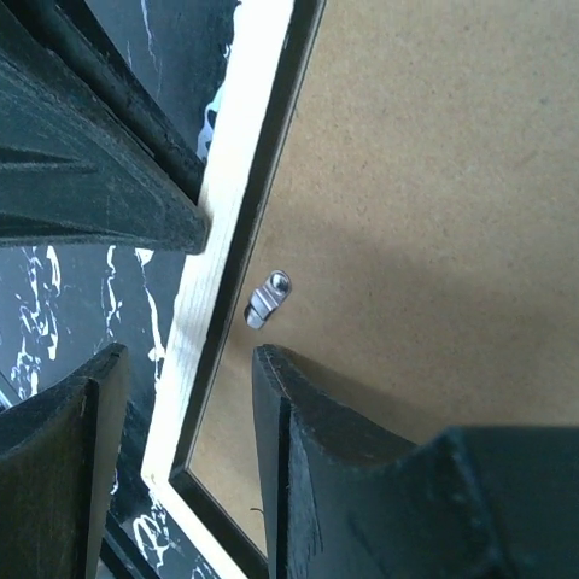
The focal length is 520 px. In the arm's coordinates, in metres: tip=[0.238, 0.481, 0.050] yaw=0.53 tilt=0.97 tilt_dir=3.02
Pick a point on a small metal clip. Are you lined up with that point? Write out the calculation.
Small metal clip: at (272, 292)
Where the gripper would land if lowered straight down: (236, 337)
Error right in the image ≈ 0.014 m
Error up in the image ≈ 0.018 m
Image right, in the arm's axes = (cos(yaw), sin(yaw)) = (cos(0.53), sin(0.53)) = (0.863, 0.506)
Image up, in the arm's axes = (-sin(yaw), cos(yaw)) = (-0.506, 0.863)
Move = error right × image right + error up × image up = 0.014 × (0.863, 0.506) + 0.018 × (-0.506, 0.863) = (0.003, 0.023) m
Target = tip + move = (0.238, 0.481) + (0.003, 0.023) = (0.241, 0.504) m
Length of the move = √(0.003² + 0.023²) = 0.023 m
Lined up (within 0.02 m)? 0.023 ≥ 0.02, so no
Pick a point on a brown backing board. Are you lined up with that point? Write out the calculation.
Brown backing board: at (492, 229)
Where the gripper would land if lowered straight down: (236, 337)
Error right in the image ≈ 0.068 m
Error up in the image ≈ 0.046 m
Image right, in the arm's axes = (cos(yaw), sin(yaw)) = (cos(0.53), sin(0.53)) = (0.863, 0.506)
Image up, in the arm's axes = (-sin(yaw), cos(yaw)) = (-0.506, 0.863)
Move = error right × image right + error up × image up = 0.068 × (0.863, 0.506) + 0.046 × (-0.506, 0.863) = (0.035, 0.074) m
Target = tip + move = (0.238, 0.481) + (0.035, 0.074) = (0.273, 0.555) m
Length of the move = √(0.035² + 0.074²) = 0.082 m
Lined up (within 0.02 m)? 0.082 ≥ 0.02, so no
